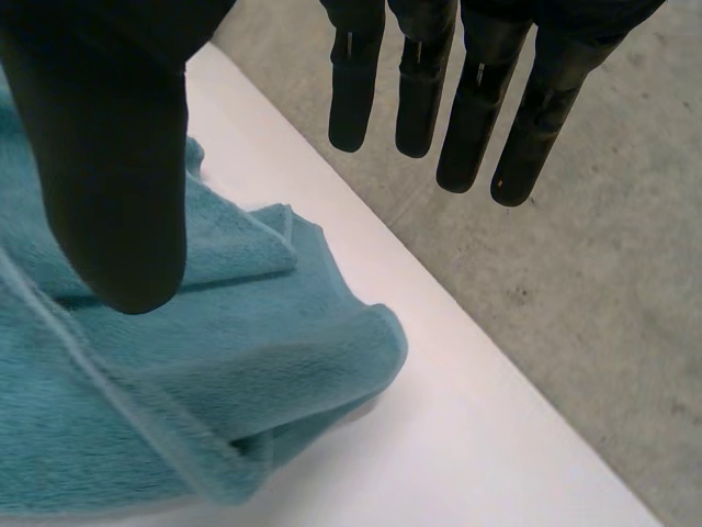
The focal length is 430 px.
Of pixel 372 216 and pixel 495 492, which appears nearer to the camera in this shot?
pixel 495 492

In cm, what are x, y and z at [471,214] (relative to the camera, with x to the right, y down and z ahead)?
(17.2, -6.3, 60.0)

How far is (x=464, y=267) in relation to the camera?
609 mm

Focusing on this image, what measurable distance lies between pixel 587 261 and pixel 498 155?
175 mm

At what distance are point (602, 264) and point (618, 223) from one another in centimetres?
5.0

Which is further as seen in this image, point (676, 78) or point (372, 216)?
point (372, 216)

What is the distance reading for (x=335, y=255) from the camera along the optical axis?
531 mm

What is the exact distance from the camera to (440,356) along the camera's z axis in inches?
19.88

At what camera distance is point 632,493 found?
50.4 centimetres

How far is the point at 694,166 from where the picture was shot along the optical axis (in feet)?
1.497

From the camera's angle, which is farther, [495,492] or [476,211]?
[476,211]

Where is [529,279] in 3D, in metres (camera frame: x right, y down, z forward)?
(0.236, 0.025, 0.560)

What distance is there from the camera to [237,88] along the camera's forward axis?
0.761 meters

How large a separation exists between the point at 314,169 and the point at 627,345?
489 millimetres

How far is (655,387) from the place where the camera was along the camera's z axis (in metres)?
0.487

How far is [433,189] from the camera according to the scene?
0.629 meters

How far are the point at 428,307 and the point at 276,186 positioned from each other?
0.262m

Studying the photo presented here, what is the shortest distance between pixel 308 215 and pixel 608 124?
37.6cm

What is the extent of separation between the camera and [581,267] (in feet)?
1.718

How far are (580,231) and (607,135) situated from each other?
0.114m

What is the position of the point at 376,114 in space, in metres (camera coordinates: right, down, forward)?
(0.046, -0.227, 0.674)
